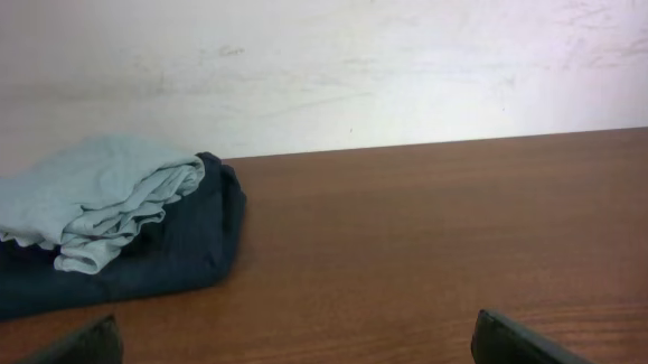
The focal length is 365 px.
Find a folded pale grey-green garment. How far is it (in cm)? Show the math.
Location: (86, 196)
Endpoints: (12, 240), (199, 160)
Span in the image = √((199 − 12)² + (240 − 160)²) = 203 px
Actual span ≈ 20.1 cm
Distance = focal length × actual span / span in the image = 365 × 20.1 / 203 = 36.1 cm
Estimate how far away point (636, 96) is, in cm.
62.4
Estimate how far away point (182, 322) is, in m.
0.315
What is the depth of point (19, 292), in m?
0.311
